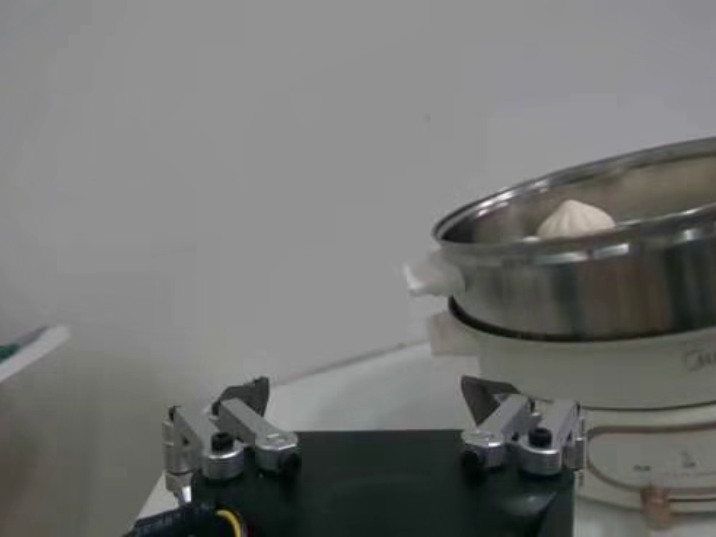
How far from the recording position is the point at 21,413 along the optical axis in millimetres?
773

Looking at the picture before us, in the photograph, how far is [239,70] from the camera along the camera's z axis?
2.177 feet

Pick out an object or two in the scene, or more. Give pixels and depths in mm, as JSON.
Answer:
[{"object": "steamer", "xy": [643, 279], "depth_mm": 292}]

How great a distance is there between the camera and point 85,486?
81.1 centimetres

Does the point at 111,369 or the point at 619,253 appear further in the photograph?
the point at 111,369

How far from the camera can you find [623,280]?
29.6 cm

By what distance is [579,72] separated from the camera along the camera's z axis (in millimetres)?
680

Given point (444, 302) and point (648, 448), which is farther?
point (444, 302)

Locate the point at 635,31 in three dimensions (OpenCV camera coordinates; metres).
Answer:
(0.381, -0.326, 0.670)

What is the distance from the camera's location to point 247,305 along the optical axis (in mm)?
746

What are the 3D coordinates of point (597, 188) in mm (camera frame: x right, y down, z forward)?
(258, -86, 525)

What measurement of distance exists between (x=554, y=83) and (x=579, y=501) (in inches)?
21.55

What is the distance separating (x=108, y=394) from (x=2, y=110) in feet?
1.500

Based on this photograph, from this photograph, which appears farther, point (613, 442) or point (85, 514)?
point (85, 514)

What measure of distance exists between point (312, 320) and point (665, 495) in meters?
0.518

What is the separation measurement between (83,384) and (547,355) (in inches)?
28.89

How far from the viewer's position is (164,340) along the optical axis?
753 millimetres

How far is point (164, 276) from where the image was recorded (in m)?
0.729
